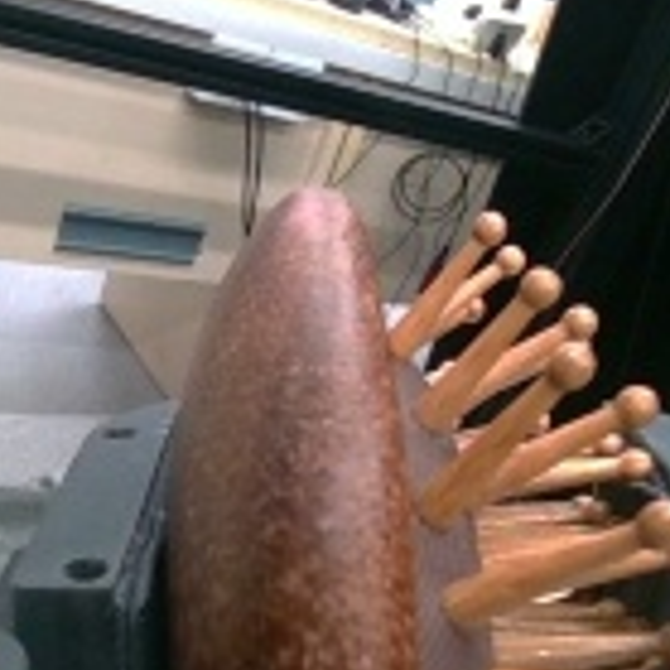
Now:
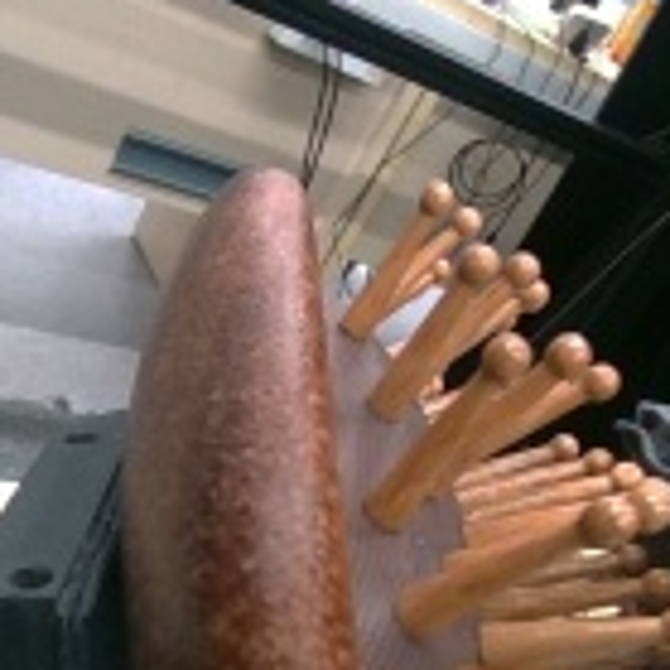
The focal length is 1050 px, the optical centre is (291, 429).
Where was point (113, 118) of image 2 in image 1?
[48, 197]
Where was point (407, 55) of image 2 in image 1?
[315, 94]
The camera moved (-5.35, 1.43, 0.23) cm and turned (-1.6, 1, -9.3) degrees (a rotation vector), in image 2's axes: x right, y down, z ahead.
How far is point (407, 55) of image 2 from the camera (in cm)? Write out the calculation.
Same point in image 1: (315, 94)
Lens distortion: small
Without the rotation = (315, 94) rotated by (1.6, -1, 9.3) degrees = (354, 69)
Parallax in x = 354 - 407 = -53 px
Pixels from centre = 354 - 291 = 63 px
Depth = (focal length * move right - pixels from centre * move ahead) / parallax = (1050 * (-5.35) - 63 * 0.23) / (-53) = (-5617.5 - 14.49) / (-53) = -5631.99 / (-53) = 106.3 cm
